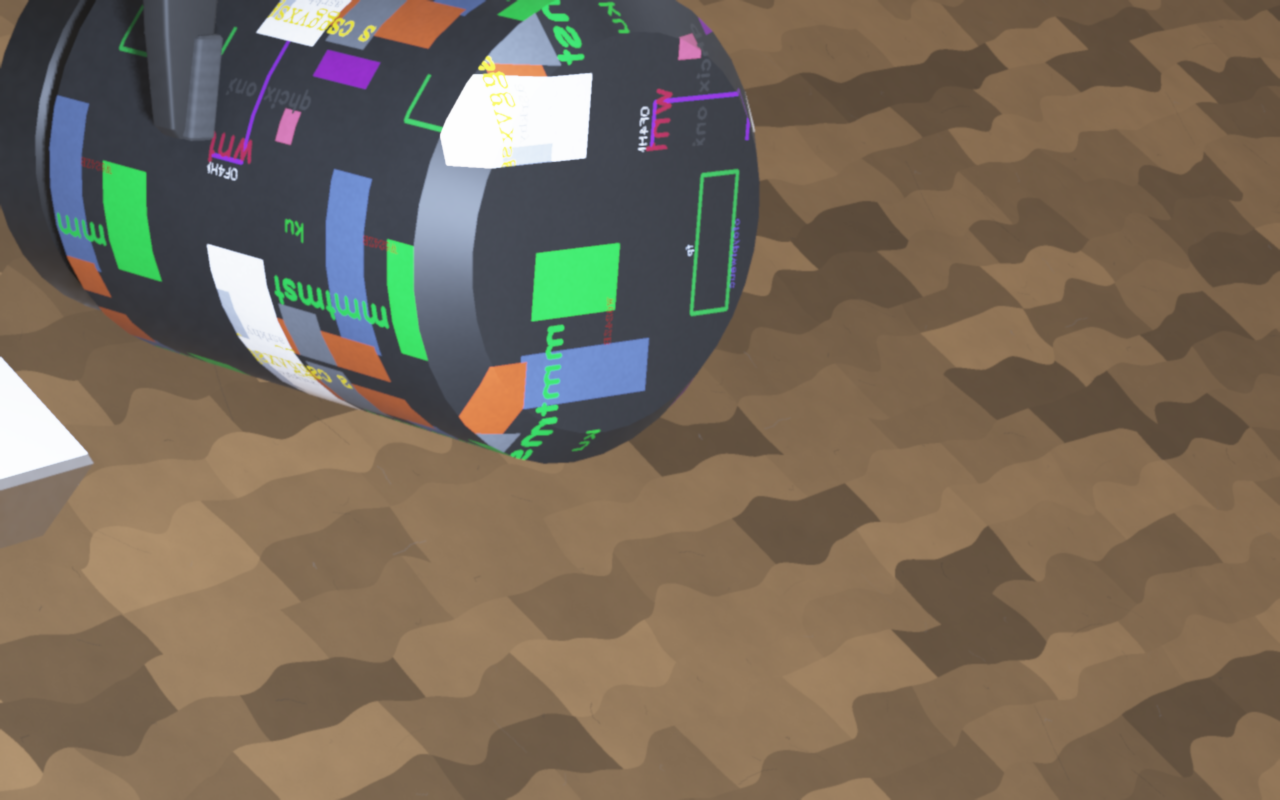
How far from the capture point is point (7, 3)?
9.081ft

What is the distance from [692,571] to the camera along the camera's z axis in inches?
107.72

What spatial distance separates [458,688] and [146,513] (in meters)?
0.174

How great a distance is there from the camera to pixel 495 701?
8.348 feet

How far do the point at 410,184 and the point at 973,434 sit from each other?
7.464ft

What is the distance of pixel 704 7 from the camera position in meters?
3.233

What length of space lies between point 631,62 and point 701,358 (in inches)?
2.00

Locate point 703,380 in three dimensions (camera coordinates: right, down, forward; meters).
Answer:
(0.035, -0.011, 2.891)

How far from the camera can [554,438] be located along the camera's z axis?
0.781 metres

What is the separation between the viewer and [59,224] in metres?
0.816

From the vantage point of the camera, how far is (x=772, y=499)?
9.310ft

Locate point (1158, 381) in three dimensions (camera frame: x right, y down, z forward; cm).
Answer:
(31.5, -1.1, 320.6)

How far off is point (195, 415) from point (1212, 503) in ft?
2.566

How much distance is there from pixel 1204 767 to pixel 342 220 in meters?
2.162

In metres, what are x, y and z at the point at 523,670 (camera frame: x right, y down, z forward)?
(-0.057, 0.132, 2.578)

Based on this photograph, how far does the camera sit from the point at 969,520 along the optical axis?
2.944m

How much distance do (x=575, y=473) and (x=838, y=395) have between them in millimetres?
269

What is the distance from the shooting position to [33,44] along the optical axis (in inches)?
32.34
